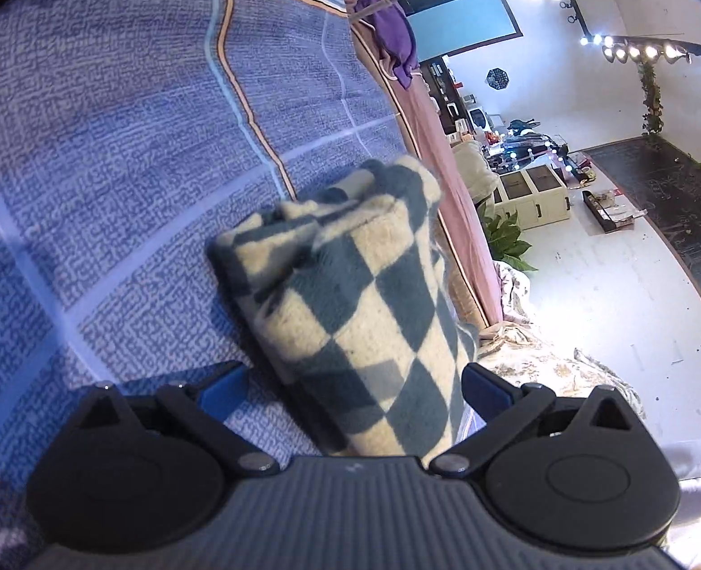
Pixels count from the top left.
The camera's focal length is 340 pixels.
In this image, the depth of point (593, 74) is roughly 9.8 feet.
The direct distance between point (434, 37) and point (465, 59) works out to 1.6 feet.
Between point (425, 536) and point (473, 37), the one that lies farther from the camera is point (473, 37).
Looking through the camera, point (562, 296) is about 6.0 feet away.
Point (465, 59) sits 11.1 feet from the camera.
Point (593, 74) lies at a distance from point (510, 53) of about 4.2 feet.
